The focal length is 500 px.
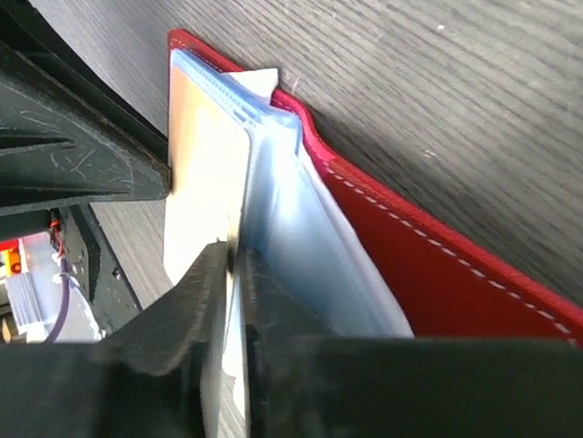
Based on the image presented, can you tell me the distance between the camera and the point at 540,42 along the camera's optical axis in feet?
0.26

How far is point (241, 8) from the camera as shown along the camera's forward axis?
0.14m

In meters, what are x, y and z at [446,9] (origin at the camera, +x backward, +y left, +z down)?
(-0.089, -0.027, -0.037)

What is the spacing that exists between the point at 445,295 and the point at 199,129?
8.9cm

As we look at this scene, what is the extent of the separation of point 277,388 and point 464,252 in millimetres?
59

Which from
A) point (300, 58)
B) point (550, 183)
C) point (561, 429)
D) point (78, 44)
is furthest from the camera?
point (78, 44)

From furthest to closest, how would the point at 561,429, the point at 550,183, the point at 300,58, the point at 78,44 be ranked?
the point at 78,44 > the point at 300,58 > the point at 550,183 > the point at 561,429

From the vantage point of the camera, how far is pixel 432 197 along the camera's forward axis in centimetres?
10.2

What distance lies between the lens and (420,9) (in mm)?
93

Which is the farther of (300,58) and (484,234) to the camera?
(300,58)

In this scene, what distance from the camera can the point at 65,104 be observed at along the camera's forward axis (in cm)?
15.3

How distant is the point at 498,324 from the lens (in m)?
0.09

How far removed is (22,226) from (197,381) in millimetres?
380

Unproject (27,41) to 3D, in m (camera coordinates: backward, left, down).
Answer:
(-0.158, 0.089, -0.060)

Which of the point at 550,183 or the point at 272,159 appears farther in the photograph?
the point at 272,159

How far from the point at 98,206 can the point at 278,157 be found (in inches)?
9.21

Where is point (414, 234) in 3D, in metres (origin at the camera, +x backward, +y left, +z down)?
(-0.099, -0.023, 0.003)

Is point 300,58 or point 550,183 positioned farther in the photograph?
point 300,58

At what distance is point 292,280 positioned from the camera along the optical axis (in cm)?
12.5

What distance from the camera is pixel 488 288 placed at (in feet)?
0.30

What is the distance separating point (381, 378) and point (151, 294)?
25.5 cm

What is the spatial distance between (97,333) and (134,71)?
0.27m

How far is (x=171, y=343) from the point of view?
0.07 meters
